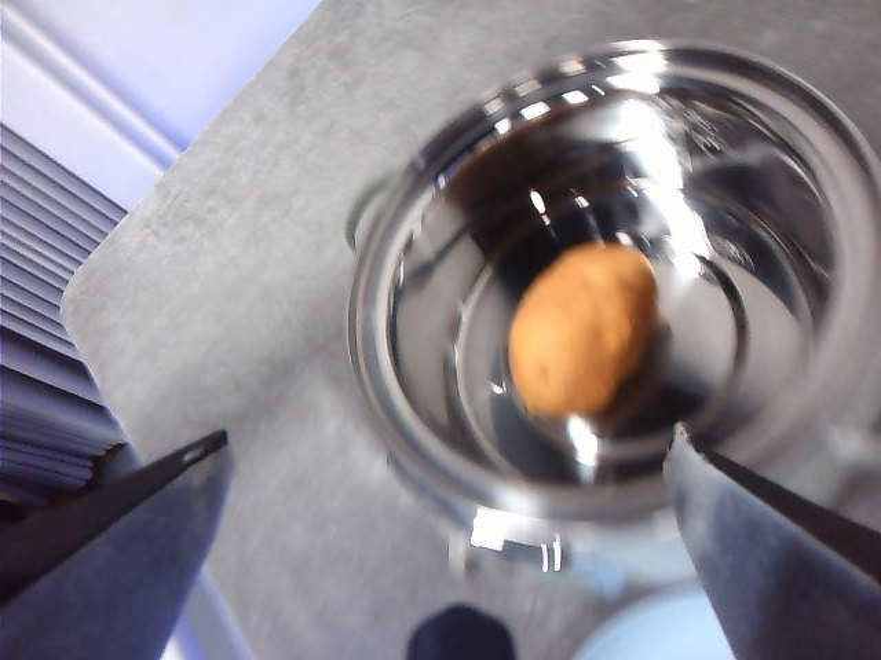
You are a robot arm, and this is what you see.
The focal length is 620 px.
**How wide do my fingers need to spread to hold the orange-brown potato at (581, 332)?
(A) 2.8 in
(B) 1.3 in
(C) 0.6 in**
A

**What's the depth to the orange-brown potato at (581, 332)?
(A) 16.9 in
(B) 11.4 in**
B

